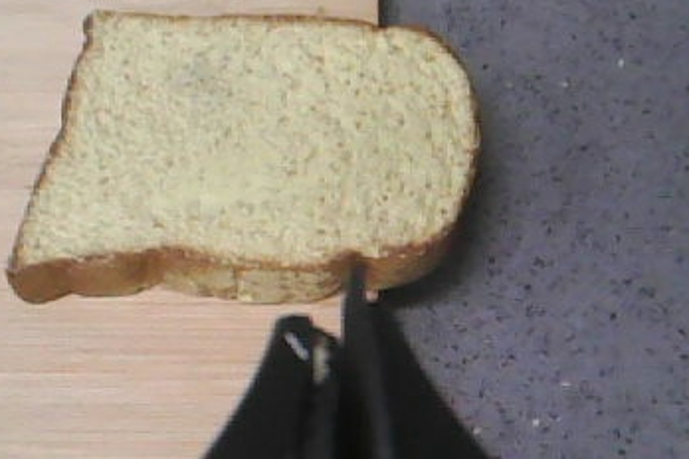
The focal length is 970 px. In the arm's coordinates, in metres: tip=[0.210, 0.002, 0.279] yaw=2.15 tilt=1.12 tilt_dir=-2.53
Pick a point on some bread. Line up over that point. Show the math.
Bread: pixel (238, 157)
Going straight down, the gripper lands: below the image
Error right in the image ≈ -0.040 m
Error up in the image ≈ 0.153 m
Image right, in the arm's axes = (cos(yaw), sin(yaw)) = (cos(2.15), sin(2.15)) = (-0.547, 0.837)
Image up, in the arm's axes = (-sin(yaw), cos(yaw)) = (-0.837, -0.547)
Move = error right · image right + error up · image up = -0.040 · (-0.547, 0.837) + 0.153 · (-0.837, -0.547) = (-0.106, -0.117) m
Target = tip + move = (0.210, 0.002) + (-0.106, -0.117) = (0.104, -0.115) m
Distance to move = √((-0.106)² + (-0.117)²) = 0.158 m
Lined up before moving (within 0.02 m)? 0.158 ≥ 0.02, so no
